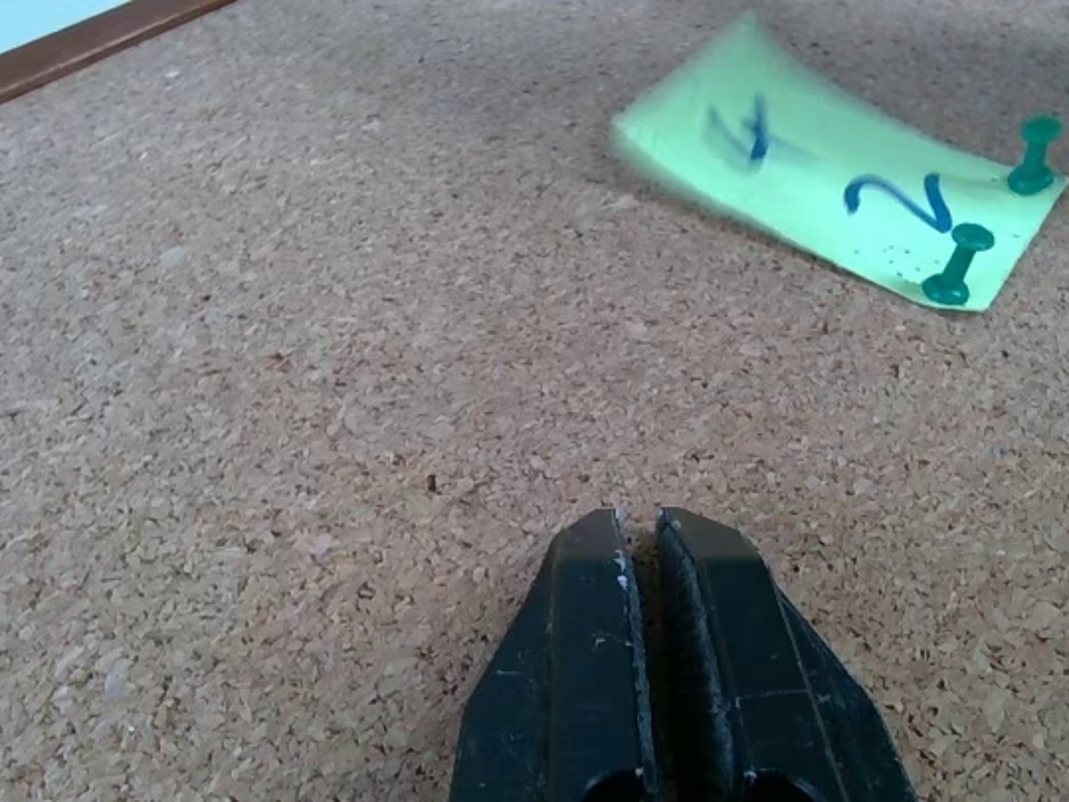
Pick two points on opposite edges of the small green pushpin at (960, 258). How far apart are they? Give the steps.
True size ≈ 1.4 cm
Opposite edges: (939, 301), (978, 224)
Apparent size = √((978 − 939)² + (301 − 224)²) = 86 px
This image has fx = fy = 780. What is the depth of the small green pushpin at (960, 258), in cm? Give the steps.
Distance = focal length × true size / apparent size = 780 × 1.4 / 86 = 12.7 cm
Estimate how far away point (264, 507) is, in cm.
11.2
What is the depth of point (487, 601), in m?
0.104
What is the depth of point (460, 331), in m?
0.133
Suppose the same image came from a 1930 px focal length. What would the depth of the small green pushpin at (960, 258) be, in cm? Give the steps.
Distance = focal length × true size / apparent size = 1930 × 1.4 / 86 = 31.4 cm
